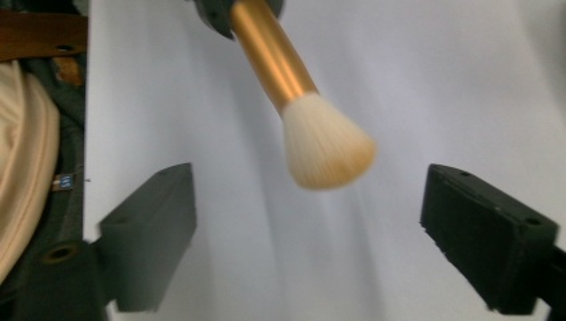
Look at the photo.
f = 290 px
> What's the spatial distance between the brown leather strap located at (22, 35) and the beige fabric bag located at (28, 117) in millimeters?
~108 millimeters
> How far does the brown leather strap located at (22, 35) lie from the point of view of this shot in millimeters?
282 millimeters.
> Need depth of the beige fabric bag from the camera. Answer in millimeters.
The camera is 235 millimeters from the beige fabric bag.
